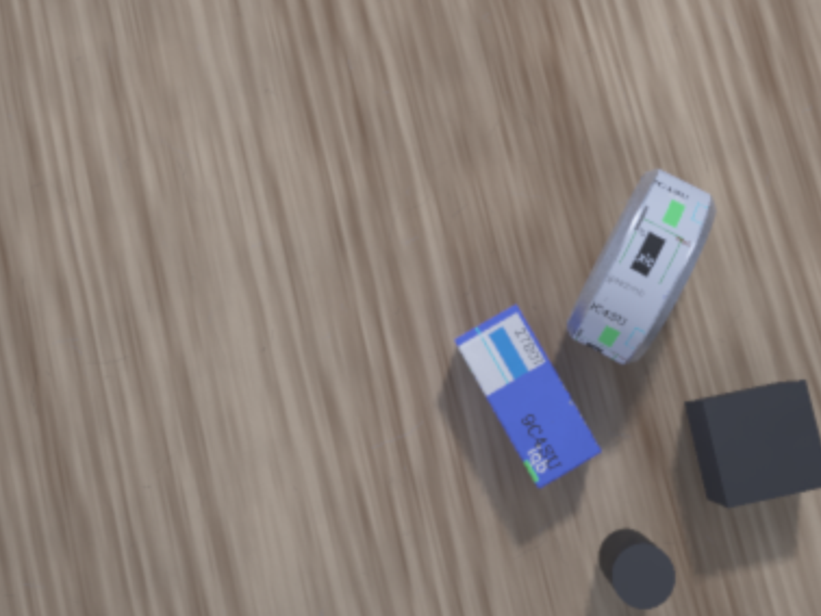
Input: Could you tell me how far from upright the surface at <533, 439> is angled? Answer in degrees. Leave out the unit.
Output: 90
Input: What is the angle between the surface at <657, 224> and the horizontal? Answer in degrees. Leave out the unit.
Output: 16
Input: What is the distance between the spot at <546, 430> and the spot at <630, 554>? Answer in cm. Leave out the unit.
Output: 6
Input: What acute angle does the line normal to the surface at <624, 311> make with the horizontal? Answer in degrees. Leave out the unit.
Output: 52
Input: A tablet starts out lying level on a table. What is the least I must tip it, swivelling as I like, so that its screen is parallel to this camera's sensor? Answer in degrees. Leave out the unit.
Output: 7
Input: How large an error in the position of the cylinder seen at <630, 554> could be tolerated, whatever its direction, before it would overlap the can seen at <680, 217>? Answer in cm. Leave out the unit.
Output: 8
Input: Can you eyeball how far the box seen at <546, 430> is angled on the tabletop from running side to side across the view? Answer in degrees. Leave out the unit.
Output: 61
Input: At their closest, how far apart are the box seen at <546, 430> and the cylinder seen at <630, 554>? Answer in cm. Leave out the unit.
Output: 4
